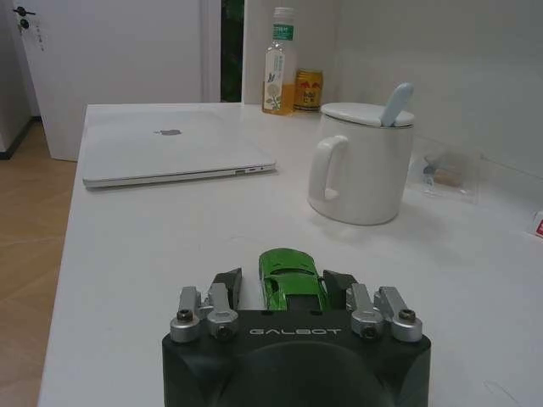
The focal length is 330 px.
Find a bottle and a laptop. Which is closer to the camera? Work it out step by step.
Bottle: pixel (280, 71), depth ≈ 67.2 cm
Laptop: pixel (146, 147), depth ≈ 42.6 cm
Compare the depths: 42.6 < 67.2
Answer: laptop
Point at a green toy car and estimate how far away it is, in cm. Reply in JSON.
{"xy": [293, 287], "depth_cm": 18.9}
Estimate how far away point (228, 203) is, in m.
0.328
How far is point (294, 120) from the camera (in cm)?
67.1
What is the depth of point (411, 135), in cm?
28.8
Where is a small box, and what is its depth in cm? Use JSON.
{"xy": [538, 220], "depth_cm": 30.7}
